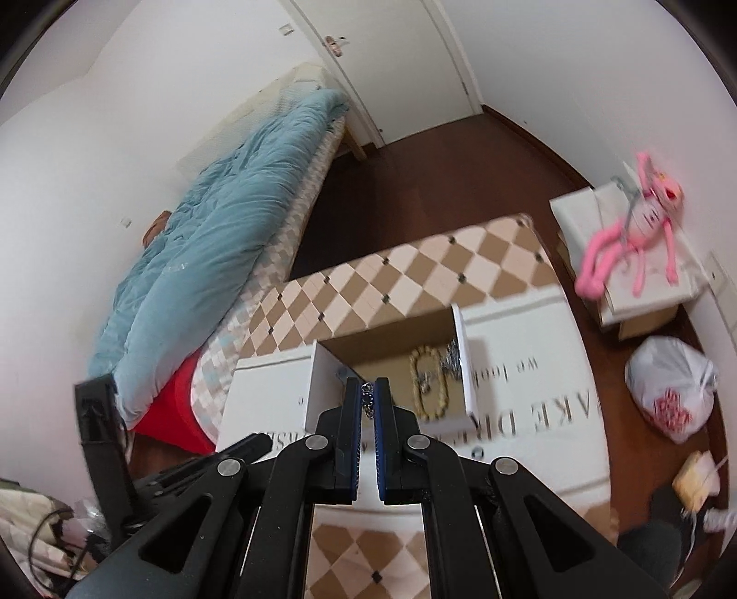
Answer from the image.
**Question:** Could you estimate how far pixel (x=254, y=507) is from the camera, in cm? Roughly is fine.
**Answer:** 6 centimetres

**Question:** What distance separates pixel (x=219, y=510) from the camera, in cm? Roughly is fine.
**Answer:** 5 centimetres

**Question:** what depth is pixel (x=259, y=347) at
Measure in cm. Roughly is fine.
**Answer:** 52 centimetres

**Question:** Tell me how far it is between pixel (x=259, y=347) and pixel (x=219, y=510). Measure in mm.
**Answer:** 507 millimetres

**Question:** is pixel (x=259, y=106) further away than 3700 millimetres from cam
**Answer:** no

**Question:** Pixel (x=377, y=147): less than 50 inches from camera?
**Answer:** no

